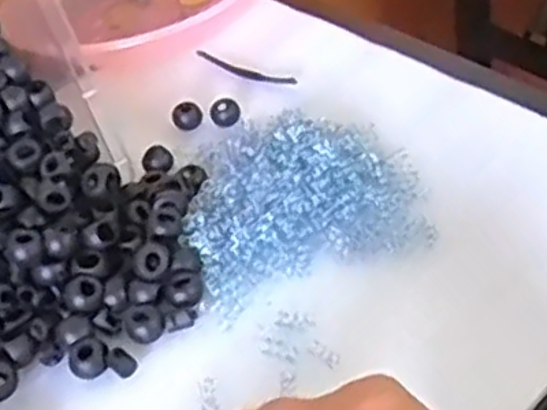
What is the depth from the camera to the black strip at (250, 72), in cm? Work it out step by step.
Opposite edges: (196, 53), (297, 84)
Actual span parallel to the image plane ≈ 6.9 cm
Apparent span = sqrt((297 - 196)^2 + (84 - 53)^2) = 106 px
Focal length ≈ 850 px
Distance = focal length * actual span / apparent span = 850 * 6.9 / 106 = 55.3 cm
